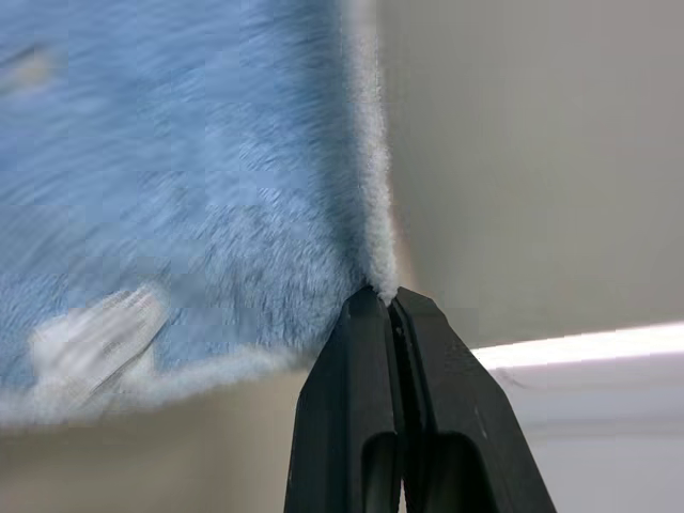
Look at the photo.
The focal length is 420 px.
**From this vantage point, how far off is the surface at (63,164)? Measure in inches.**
4.2 inches.

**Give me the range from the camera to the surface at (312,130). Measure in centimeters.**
11.2 centimeters.

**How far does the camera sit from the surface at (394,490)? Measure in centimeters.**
6.1 centimeters.

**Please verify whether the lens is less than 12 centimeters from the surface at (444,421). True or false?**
True.

